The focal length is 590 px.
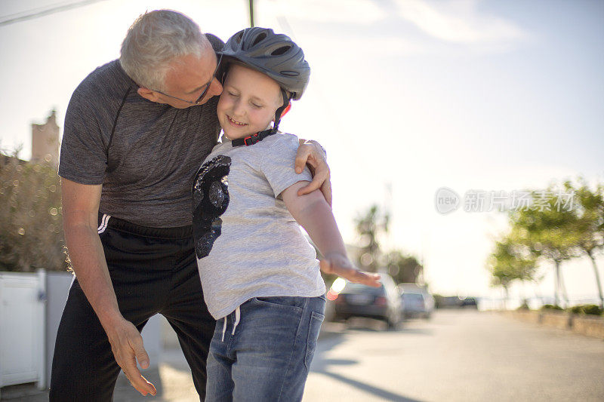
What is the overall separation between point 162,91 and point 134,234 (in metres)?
0.64

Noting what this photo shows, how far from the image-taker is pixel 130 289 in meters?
2.41

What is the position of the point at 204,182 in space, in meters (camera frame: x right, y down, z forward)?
(-0.38, -0.07, 2.28)

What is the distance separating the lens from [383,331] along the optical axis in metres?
16.9

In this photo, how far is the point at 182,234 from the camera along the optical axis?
2.56m

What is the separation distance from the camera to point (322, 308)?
6.81 ft

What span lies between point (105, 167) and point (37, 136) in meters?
7.70

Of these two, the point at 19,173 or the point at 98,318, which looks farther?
the point at 19,173

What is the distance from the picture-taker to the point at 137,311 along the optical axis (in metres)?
2.42

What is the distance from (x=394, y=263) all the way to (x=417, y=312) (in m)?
34.2

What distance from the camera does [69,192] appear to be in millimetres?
2246

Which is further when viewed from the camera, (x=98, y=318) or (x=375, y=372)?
(x=375, y=372)

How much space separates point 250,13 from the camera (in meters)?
8.78

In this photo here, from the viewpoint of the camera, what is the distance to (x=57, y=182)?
839cm

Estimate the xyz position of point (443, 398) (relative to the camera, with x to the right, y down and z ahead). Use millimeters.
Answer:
(1329, 1858, 5574)

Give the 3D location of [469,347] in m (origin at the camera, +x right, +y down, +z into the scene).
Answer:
(3.15, 2.75, 11.16)

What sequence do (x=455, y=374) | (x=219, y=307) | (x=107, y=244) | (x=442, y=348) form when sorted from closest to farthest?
(x=219, y=307)
(x=107, y=244)
(x=455, y=374)
(x=442, y=348)

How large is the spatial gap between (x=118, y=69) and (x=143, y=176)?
1.45ft

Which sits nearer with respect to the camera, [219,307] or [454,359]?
[219,307]

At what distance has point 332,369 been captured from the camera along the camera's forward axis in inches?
308

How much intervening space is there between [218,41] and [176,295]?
113 cm

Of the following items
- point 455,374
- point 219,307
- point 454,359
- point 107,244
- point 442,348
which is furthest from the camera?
point 442,348

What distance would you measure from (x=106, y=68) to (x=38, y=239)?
20.4 ft
